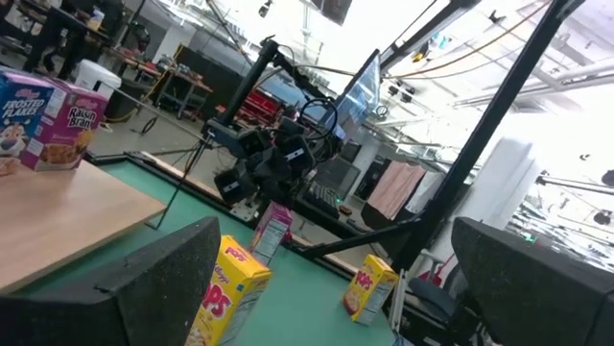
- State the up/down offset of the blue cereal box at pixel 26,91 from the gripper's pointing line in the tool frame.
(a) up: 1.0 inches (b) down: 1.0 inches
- a
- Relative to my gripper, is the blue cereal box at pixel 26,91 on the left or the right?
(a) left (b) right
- a
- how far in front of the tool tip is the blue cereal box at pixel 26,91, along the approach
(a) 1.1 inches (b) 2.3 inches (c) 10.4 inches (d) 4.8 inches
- c
